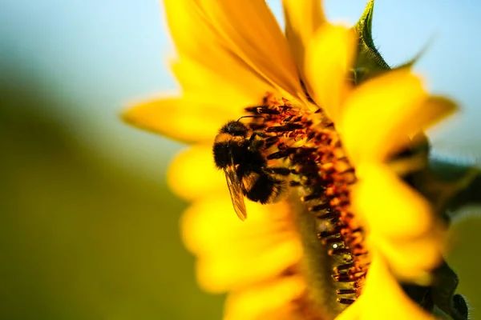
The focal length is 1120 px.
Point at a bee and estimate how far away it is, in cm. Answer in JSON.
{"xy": [247, 166], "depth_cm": 21.8}
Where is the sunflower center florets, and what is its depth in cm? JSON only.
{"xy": [317, 182], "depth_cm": 21.9}
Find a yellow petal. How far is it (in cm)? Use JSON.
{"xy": [239, 243], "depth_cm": 24.3}
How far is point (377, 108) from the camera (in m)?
0.180
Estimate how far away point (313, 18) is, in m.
0.193
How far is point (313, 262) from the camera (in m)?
0.226
